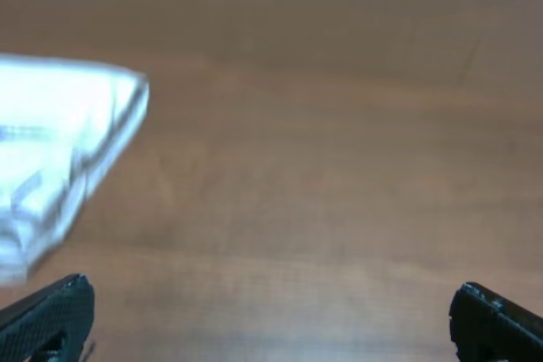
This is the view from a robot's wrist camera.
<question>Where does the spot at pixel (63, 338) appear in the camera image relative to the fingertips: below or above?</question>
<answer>The spot at pixel (63, 338) appears below the fingertips in the camera image.</answer>
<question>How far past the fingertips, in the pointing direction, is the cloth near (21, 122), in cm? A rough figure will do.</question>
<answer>29 cm in the pointing direction.</answer>
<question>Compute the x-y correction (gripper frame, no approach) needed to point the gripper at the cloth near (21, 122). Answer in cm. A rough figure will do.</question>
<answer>You'd move 26 cm left and 6 cm down.</answer>
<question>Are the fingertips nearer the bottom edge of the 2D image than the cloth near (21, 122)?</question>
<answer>Yes.</answer>
